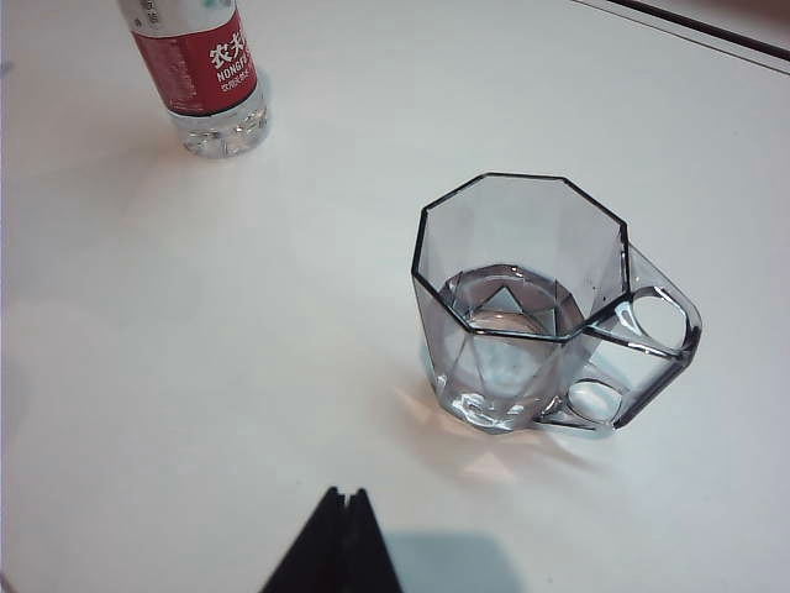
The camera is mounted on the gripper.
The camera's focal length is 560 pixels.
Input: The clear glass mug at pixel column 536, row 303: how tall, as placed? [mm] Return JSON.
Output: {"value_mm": 103}
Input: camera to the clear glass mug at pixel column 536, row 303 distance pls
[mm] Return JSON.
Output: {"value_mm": 278}
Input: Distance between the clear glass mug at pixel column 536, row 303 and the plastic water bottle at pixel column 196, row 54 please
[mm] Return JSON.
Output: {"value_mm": 240}
